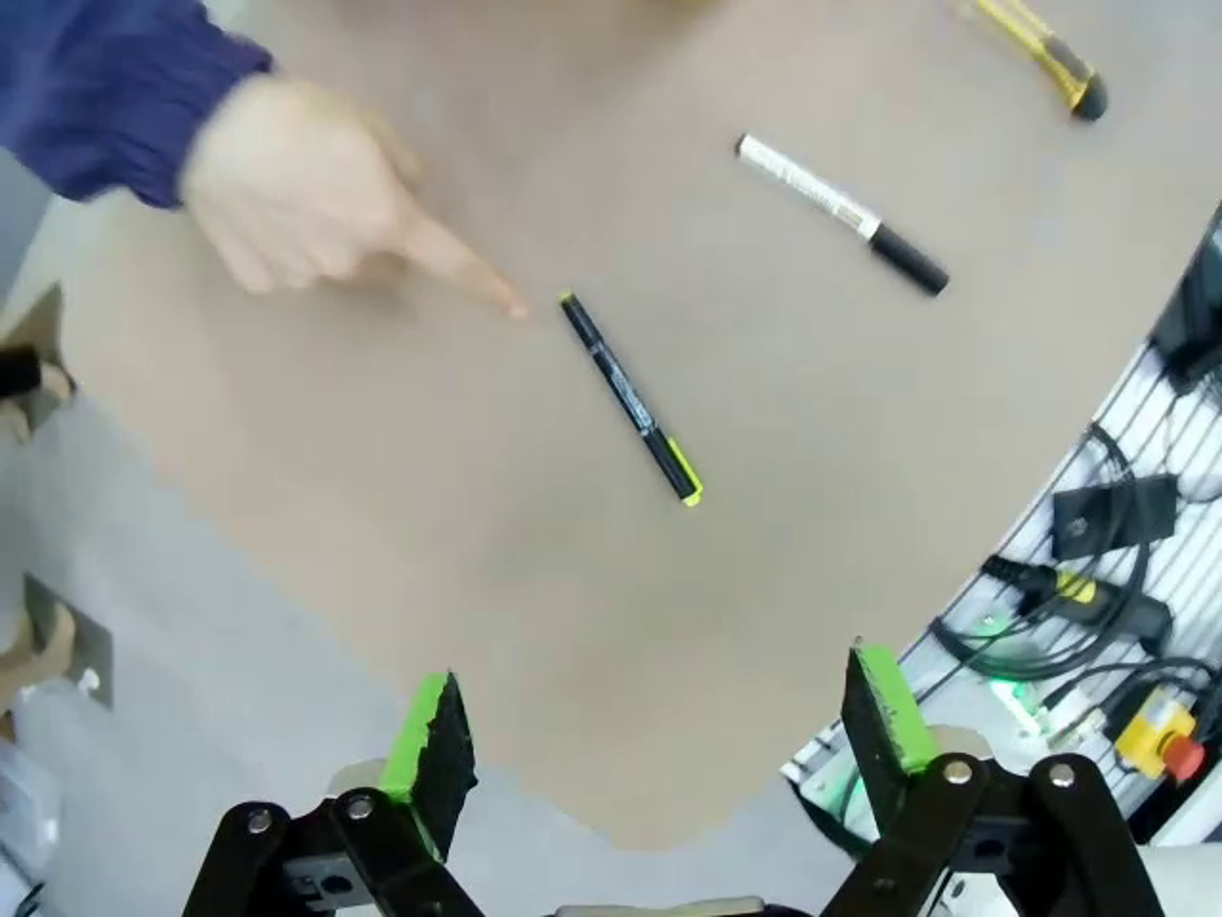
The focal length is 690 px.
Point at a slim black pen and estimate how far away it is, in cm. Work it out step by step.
Pixel: (631, 400)
Edges: (567, 295), (698, 503)
Apparent size = √((698 - 567)² + (503 - 295)²) = 246 px
Physical size ≈ 13.2 cm
Depth = focal length × physical size / apparent size = 690 × 13.2 / 246 = 37.0 cm
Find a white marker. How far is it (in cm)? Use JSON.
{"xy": [841, 214], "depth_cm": 34.2}
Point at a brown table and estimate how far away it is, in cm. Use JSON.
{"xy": [480, 575], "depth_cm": 39.7}
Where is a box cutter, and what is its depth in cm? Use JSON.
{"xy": [1041, 54], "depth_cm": 31.0}
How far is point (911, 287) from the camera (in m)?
0.350
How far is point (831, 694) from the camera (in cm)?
39.6
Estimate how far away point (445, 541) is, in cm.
39.5
